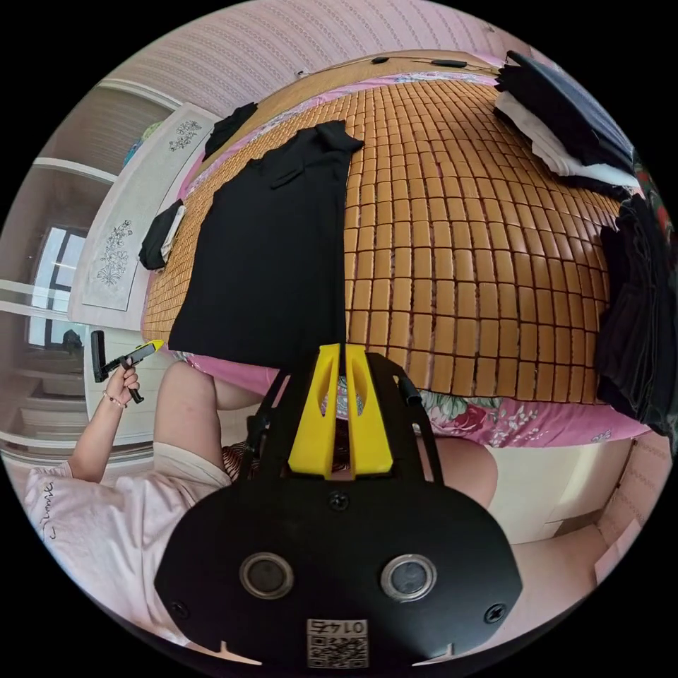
Quick one: how much further out is the spot at <292, 277> than the spot at <493, 223> (millimeters)? Number only. -> 116
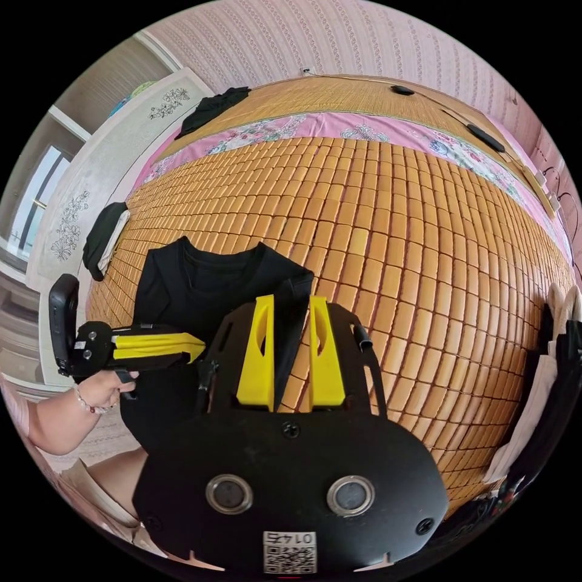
Quick one: how much further out is the spot at <312, 277> than the spot at <341, 377> (millimeters)? Number only. -> 141
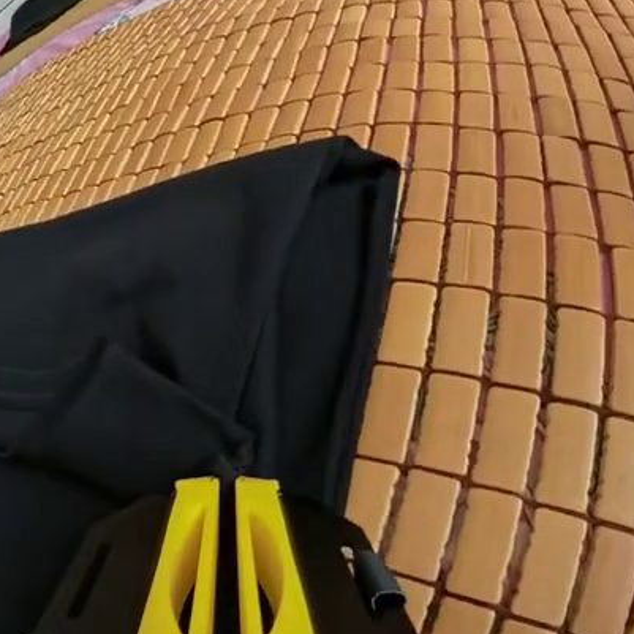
Quick one: how much further out is the spot at <483, 136> than the spot at <550, 539> (millimeters)? Number only. -> 119
